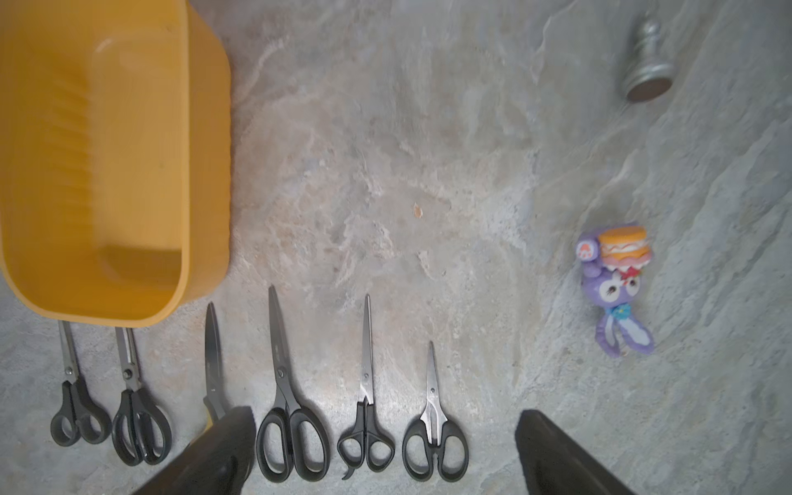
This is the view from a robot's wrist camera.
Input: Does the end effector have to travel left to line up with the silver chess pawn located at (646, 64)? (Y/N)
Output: N
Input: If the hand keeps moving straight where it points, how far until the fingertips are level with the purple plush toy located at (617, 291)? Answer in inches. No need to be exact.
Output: The purple plush toy located at (617, 291) is 4 in ahead.
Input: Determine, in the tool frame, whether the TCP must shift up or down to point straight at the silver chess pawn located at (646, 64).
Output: In the gripper's frame, pointing straight at the silver chess pawn located at (646, 64) requires the gripper to move up.
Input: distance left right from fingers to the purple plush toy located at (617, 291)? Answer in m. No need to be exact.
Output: 0.17 m to the right.
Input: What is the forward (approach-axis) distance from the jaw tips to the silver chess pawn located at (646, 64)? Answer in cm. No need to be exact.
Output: Roughly 17 cm ahead of the tips.
